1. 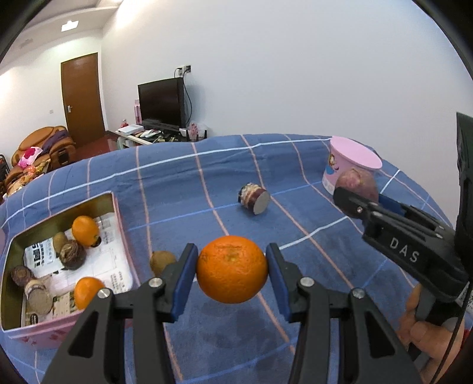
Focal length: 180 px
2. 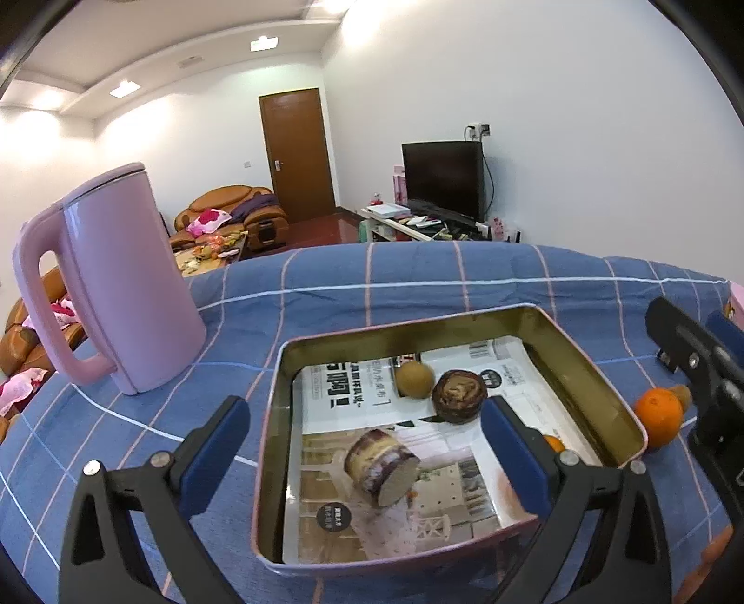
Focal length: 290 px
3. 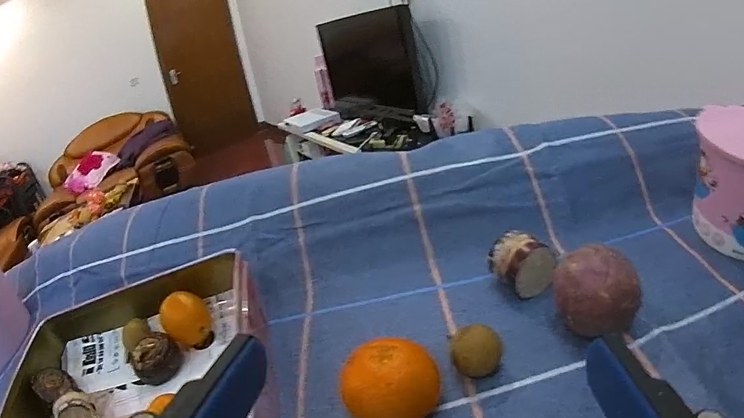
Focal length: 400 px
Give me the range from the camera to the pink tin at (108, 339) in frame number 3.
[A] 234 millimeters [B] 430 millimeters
A

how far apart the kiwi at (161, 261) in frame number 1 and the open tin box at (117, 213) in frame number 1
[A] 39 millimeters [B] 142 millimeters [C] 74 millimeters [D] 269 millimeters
C

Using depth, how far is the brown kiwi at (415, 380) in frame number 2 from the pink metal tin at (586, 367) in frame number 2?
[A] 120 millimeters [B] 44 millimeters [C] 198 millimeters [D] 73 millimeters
A

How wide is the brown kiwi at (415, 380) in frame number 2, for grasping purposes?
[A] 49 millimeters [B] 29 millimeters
B

